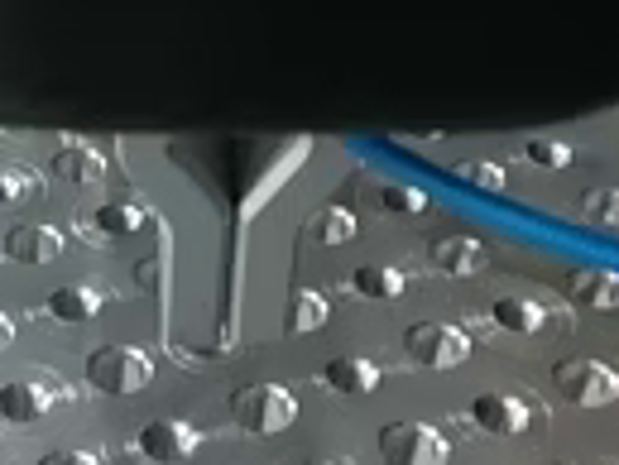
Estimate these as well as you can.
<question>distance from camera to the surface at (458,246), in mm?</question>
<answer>Relative to the camera, the surface at (458,246) sits at a depth of 226mm.</answer>
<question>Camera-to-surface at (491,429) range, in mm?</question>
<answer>The distance from the camera to the surface at (491,429) comes out to 200mm.</answer>
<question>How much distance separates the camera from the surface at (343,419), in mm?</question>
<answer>The surface at (343,419) lies at roughly 197mm from the camera.</answer>
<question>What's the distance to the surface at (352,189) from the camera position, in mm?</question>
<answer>The depth of the surface at (352,189) is 234mm.</answer>
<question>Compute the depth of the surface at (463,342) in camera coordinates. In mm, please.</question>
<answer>The camera sees the surface at (463,342) at a depth of 211mm.</answer>
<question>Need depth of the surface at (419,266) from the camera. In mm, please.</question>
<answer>The surface at (419,266) lies at roughly 222mm from the camera.</answer>
